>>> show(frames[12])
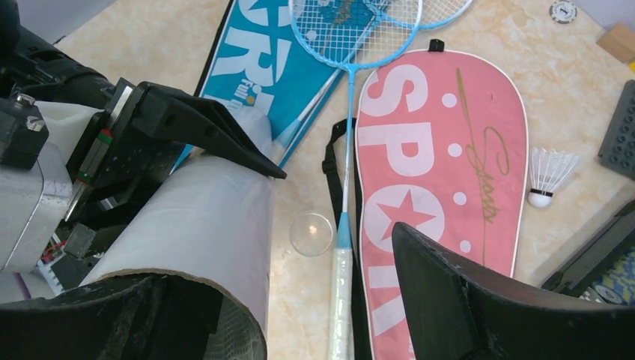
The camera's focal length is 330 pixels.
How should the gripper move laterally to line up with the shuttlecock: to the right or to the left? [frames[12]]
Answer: right
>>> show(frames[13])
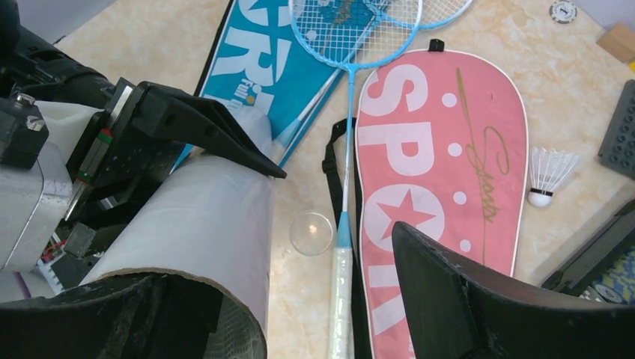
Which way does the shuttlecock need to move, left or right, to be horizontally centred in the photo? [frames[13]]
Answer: left
